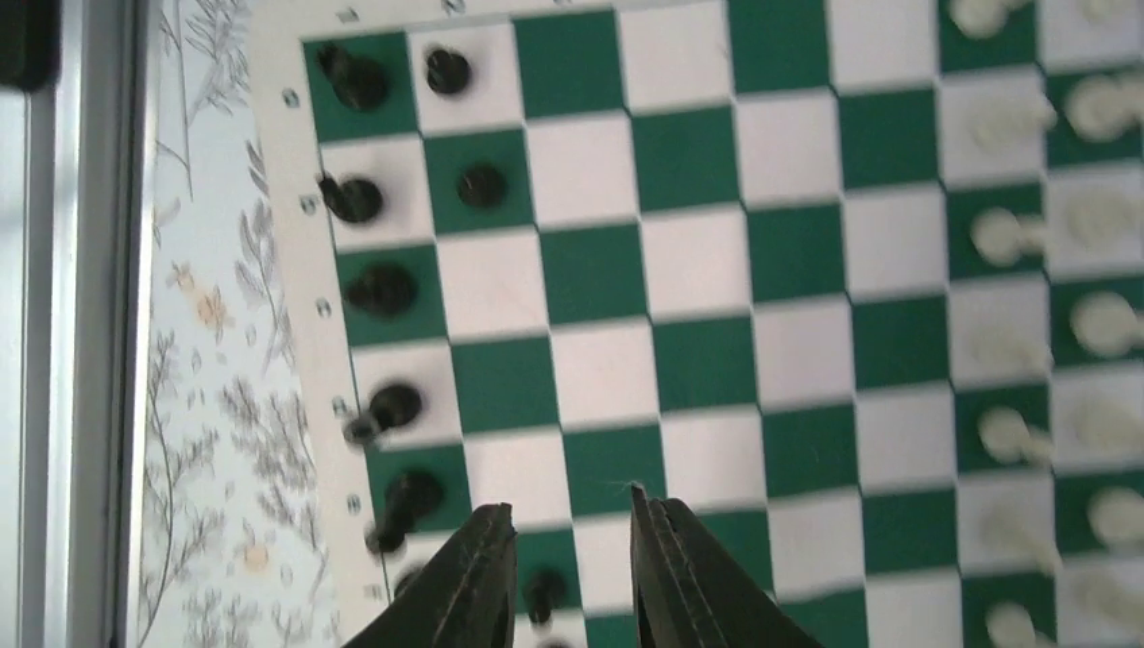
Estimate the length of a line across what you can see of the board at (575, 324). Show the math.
Real size ≈ 29.0 cm
Edges: (292, 324), (1069, 324)
Size in the image = 1069 - 292 = 777 px
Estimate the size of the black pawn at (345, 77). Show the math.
Real size ≈ 2.5 cm
Edges: (318, 66), (386, 94)
Size in the image = √((386 - 318)² + (94 - 66)²) = 74 px
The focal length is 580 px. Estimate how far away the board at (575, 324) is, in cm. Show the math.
Distance = focal length × real size / size in the image = 580 × 29.0 / 777 = 21.6 cm
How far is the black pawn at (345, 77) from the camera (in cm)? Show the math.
Distance = focal length × real size / size in the image = 580 × 2.5 / 74 = 19.6 cm
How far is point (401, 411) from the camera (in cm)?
20.7
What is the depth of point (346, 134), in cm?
20.7
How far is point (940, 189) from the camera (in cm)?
20.9
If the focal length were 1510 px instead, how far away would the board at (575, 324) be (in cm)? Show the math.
Distance = focal length × real size / size in the image = 1510 × 29.0 / 777 = 56.4 cm
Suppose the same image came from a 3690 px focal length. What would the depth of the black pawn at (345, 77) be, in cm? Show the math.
Distance = focal length × real size / size in the image = 3690 × 2.5 / 74 = 124.7 cm
